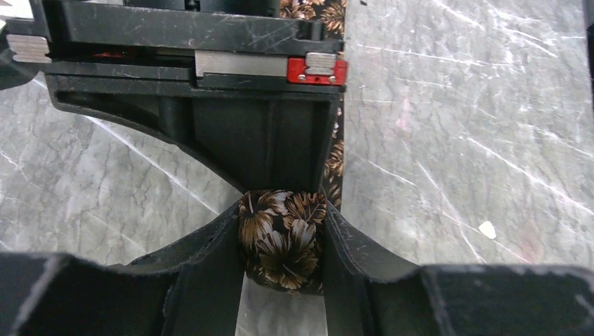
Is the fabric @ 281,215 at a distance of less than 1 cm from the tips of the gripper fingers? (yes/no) No
